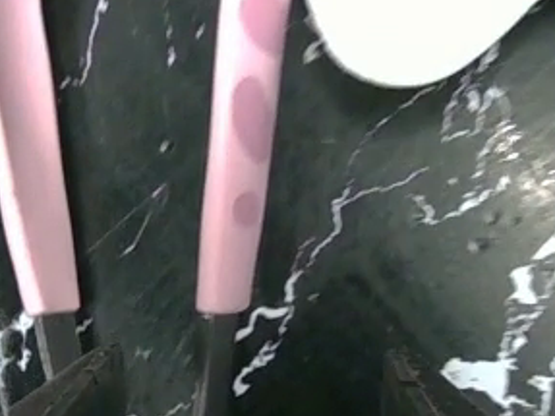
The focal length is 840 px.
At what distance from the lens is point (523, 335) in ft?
0.559

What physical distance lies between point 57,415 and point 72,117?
0.345ft

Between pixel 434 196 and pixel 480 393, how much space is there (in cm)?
4.2

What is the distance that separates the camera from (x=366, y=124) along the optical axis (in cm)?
18.3

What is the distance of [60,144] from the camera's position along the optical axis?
198 millimetres

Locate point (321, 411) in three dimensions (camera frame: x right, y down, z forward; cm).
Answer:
(1.0, 4.4, 17.7)

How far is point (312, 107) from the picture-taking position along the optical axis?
0.186m

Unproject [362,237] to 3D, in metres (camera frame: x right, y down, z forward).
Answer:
(0.018, 0.006, 0.180)

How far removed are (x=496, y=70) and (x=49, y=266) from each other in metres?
0.105

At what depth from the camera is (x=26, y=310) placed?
0.185m

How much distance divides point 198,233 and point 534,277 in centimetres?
7.3

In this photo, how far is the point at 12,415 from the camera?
0.108 metres

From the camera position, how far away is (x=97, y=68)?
198 millimetres

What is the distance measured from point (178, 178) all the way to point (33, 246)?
35mm

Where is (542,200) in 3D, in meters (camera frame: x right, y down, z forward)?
(0.055, -0.001, 0.173)

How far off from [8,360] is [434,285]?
0.099 m

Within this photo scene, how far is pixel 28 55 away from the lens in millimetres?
192

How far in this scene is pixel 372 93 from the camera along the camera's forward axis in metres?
0.183
